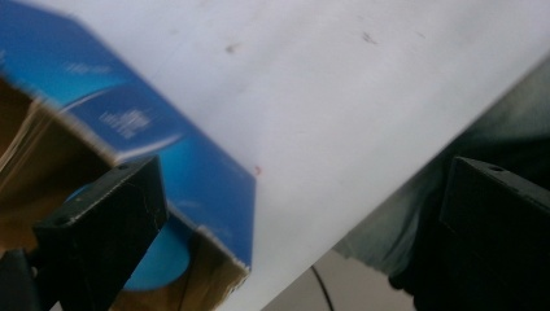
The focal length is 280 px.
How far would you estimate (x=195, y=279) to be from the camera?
0.780 feet

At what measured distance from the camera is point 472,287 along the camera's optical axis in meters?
0.38

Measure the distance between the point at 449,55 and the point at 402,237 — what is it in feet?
0.97

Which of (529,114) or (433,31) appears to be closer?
(433,31)

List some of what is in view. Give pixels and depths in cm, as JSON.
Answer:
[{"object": "box", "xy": [130, 122], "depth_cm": 19.9}]

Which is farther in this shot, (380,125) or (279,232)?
(279,232)

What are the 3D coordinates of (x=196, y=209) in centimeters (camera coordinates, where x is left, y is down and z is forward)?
(5.1, 3.5, 18.1)

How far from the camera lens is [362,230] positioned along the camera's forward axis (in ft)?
1.54

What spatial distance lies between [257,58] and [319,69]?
67mm

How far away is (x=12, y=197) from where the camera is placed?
190mm

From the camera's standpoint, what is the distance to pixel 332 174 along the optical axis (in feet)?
1.11

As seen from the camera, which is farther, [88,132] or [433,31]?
[433,31]

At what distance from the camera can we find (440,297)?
419mm

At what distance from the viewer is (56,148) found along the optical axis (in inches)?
7.71

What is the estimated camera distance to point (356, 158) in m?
0.33

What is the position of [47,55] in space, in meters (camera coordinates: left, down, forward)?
(0.148, -0.065, 0.181)

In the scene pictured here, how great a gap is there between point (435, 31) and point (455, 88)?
6.8 centimetres

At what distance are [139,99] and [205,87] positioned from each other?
0.07 meters
